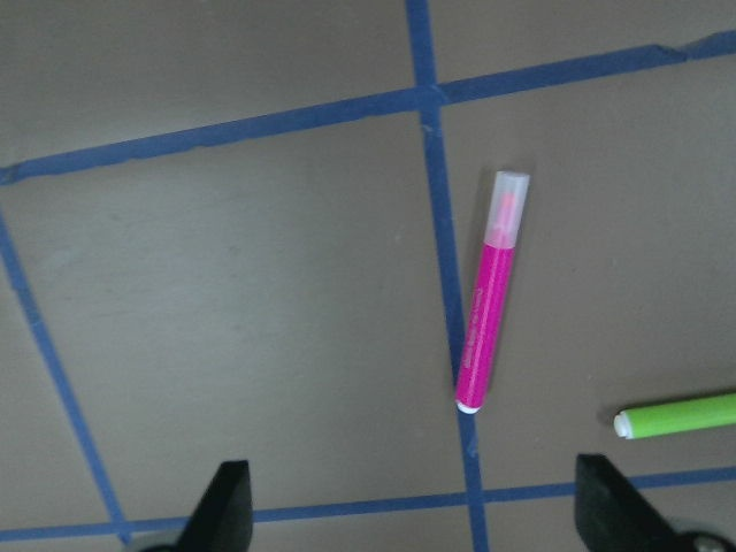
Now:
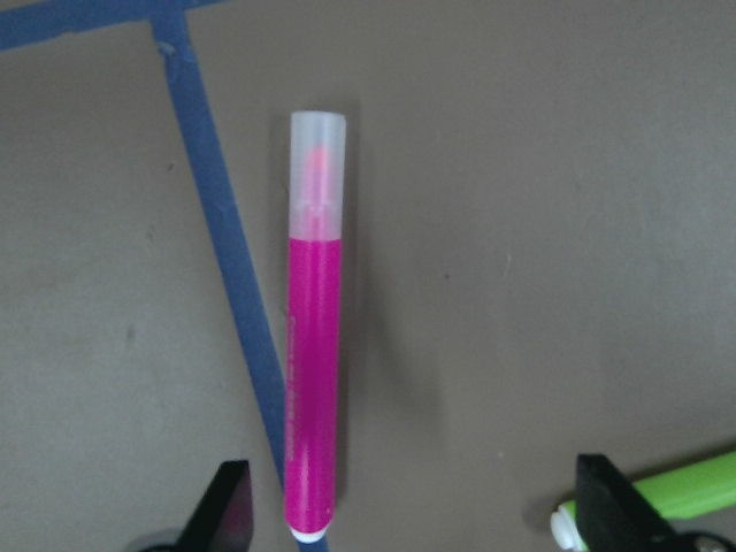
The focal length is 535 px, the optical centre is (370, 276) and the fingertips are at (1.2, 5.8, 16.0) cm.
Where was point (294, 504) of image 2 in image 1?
[466, 390]
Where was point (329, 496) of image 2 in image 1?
[484, 390]
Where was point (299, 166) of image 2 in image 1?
[497, 203]
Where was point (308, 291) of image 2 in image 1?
[491, 275]
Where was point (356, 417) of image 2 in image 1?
[506, 348]
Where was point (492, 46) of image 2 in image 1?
[626, 134]
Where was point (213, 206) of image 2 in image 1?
[439, 219]
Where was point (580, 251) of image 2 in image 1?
[661, 261]
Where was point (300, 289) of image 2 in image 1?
[486, 273]
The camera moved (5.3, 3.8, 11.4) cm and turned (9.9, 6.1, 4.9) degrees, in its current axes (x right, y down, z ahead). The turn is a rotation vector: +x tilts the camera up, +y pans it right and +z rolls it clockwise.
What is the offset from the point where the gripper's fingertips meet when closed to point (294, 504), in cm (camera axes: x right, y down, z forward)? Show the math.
Same point in image 1: (466, 390)
Lens distortion: small
With the camera's turn undone = (466, 390) rotated by (-9.9, -6.1, -4.9) degrees = (425, 482)
Parallax in x = 425 - 294 = 131 px
Pixels from centre = 425 - 370 = 55 px
Depth = (focal length * move right - pixels from centre * move ahead) / parallax = (535 * 5.3 - 55 * 11.4) / 131 = (2835.5 - 627) / 131 = 2208.5 / 131 = 16.9 cm
Right of the camera = (x - centre x) * depth / focal length = (294 - 370) * 16.9 / 535 = -2.4 cm
Down from the camera = (y - centre y) * depth / focal length = (504 - 276) * 16.9 / 535 = 7.2 cm
From the fingertips = (right, down, depth) - fingertips = (-2.4, 7.2, 16.9) - (1.2, 5.8, 16.0) = (-3.6, 1.4, 0.9) cm
If I closed now, would that point be between the fingertips? maybe
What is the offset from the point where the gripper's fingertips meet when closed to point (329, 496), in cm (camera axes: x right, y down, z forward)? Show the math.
Same point in image 1: (484, 390)
Lens distortion: small
With the camera's turn undone = (484, 390) rotated by (-9.9, -6.1, -4.9) degrees = (443, 480)
Parallax in x = 443 - 329 = 114 px
Pixels from centre = 443 - 370 = 73 px
Depth = (focal length * move right - pixels from centre * move ahead) / parallax = (535 * 5.3 - 73 * 11.4) / 114 = (2835.5 - 832.2) / 114 = 2003.3 / 114 = 17.6 cm
Right of the camera = (x - centre x) * depth / focal length = (329 - 370) * 17.6 / 535 = -1.3 cm
Down from the camera = (y - centre y) * depth / focal length = (496 - 276) * 17.6 / 535 = 7.2 cm
From the fingertips = (right, down, depth) - fingertips = (-1.3, 7.2, 17.6) - (1.2, 5.8, 16.0) = (-2.5, 1.4, 1.6) cm
If I closed now, would that point be between the fingertips? maybe
